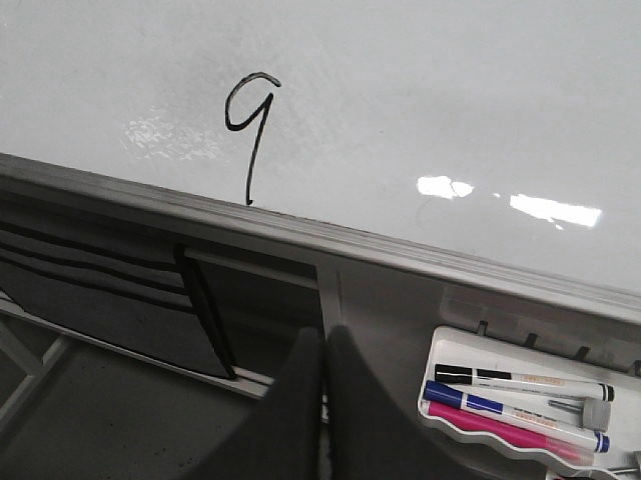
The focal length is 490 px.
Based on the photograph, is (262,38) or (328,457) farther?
(262,38)

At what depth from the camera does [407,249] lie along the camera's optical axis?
32.6 cm

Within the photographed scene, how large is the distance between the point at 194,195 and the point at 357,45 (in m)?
0.162

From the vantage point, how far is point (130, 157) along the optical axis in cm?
38.8

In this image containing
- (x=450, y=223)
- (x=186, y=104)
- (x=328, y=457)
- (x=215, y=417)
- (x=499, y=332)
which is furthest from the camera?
(x=215, y=417)

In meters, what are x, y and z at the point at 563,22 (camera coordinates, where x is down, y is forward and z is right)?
(-0.116, 0.277, 0.133)

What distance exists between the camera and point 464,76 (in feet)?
0.983

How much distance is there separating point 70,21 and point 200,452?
0.975 metres

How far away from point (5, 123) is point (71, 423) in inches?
39.31

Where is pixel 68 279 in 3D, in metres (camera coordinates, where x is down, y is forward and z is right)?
(0.063, 0.624, -0.323)

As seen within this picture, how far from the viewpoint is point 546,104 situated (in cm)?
28.8

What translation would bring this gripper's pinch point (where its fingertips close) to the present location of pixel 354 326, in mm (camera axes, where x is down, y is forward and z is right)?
(66, 375, 29)

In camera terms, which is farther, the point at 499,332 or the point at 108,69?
the point at 499,332

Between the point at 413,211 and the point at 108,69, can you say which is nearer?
the point at 413,211

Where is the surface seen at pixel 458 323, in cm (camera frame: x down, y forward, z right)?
(8.3, 43.4, 11.8)

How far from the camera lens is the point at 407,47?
1.011 ft

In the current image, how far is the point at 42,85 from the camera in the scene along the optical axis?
0.401 metres

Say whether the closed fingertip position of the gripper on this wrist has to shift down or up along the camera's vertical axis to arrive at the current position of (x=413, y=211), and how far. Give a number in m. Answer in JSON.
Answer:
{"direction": "up", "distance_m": 0.044}

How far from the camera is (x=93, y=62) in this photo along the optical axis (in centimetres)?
38.4

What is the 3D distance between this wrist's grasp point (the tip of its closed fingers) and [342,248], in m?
0.221

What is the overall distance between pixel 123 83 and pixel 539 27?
29.3 centimetres

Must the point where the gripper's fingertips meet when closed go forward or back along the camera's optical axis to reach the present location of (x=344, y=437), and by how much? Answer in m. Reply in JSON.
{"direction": "back", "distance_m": 0.039}

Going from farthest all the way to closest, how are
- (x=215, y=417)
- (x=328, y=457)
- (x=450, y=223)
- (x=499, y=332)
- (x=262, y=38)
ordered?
(x=215, y=417)
(x=499, y=332)
(x=262, y=38)
(x=450, y=223)
(x=328, y=457)

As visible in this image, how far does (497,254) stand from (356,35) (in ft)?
0.547

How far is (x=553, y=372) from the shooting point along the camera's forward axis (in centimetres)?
41.8

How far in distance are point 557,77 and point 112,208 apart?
0.343 m

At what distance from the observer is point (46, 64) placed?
397 mm
